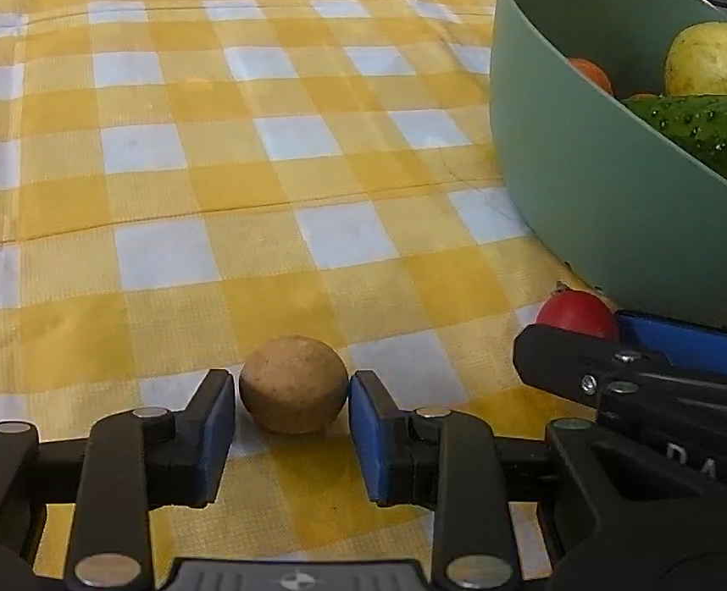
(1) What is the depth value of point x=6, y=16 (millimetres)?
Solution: 266 millimeters.
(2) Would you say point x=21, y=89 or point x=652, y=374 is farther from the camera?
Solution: The farther one is point x=21, y=89.
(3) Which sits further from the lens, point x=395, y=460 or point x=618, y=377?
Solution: Point x=618, y=377 is more distant.
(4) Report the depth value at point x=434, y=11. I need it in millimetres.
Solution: 360 millimeters.
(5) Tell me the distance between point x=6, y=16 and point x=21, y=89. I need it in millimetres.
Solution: About 75 millimeters.
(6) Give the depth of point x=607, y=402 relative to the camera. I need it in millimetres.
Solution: The camera is 140 millimeters from point x=607, y=402.
